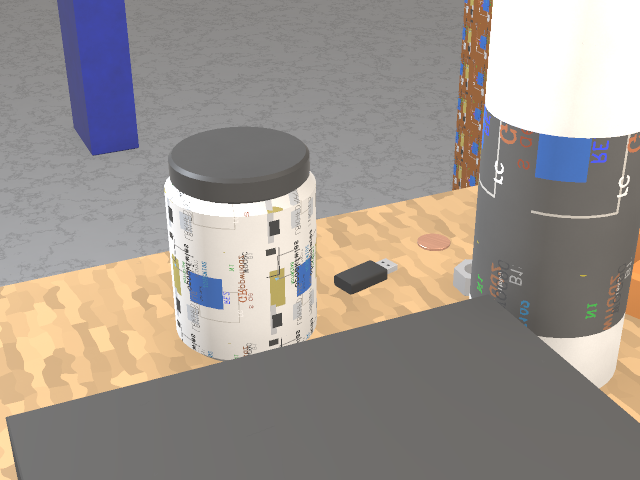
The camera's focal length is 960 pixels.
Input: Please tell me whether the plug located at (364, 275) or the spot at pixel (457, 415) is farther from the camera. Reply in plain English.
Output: The plug located at (364, 275) is further.
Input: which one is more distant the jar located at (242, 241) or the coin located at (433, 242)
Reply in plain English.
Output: The farther one is the coin.
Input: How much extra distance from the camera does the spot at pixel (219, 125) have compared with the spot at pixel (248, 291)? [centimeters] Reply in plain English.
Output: The spot at pixel (219, 125) is farther by 259.7 cm.
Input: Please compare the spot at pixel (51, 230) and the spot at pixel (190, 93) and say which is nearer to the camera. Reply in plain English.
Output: Pretty sure it's the spot at pixel (51, 230).
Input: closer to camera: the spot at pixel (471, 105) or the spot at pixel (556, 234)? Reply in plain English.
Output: It looks like the spot at pixel (556, 234) is nearer.
